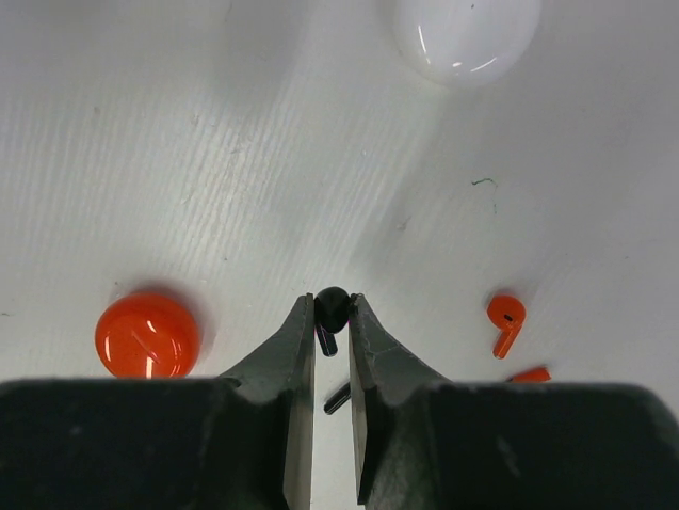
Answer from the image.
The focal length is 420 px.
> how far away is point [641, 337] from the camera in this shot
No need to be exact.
Roughly 19cm.
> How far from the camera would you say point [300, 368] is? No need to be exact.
8cm or so.
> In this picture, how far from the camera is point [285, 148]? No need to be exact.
About 18cm from the camera.
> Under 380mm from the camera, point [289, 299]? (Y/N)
Y
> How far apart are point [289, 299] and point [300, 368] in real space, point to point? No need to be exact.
Around 12cm, point to point.
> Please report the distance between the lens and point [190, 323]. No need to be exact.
It's 20cm away.
